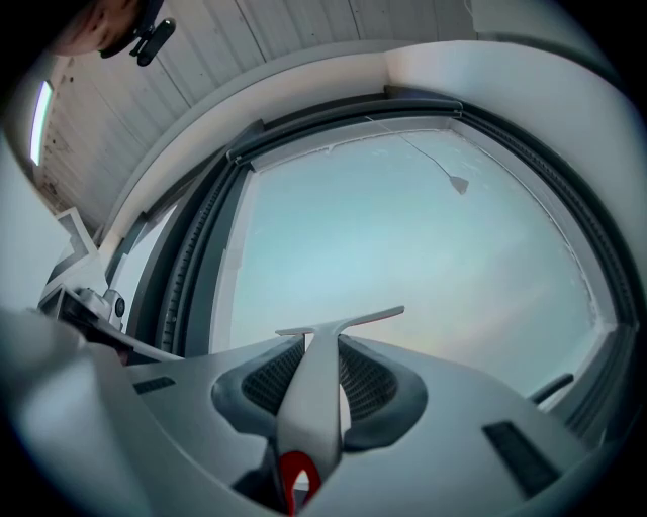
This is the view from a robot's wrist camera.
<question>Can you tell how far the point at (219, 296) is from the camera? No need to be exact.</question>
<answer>The point at (219, 296) sits about 25 centimetres away.</answer>
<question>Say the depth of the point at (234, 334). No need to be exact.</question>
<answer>Roughly 21 centimetres from the viewpoint.</answer>
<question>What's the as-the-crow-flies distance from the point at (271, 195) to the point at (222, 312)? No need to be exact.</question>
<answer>The distance is about 30 centimetres.</answer>
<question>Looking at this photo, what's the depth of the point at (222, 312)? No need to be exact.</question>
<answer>It's 24 centimetres away.</answer>
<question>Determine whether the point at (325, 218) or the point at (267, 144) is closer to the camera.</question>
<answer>the point at (325, 218)</answer>
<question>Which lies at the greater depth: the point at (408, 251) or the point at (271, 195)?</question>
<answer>The point at (271, 195) is the farther one.</answer>
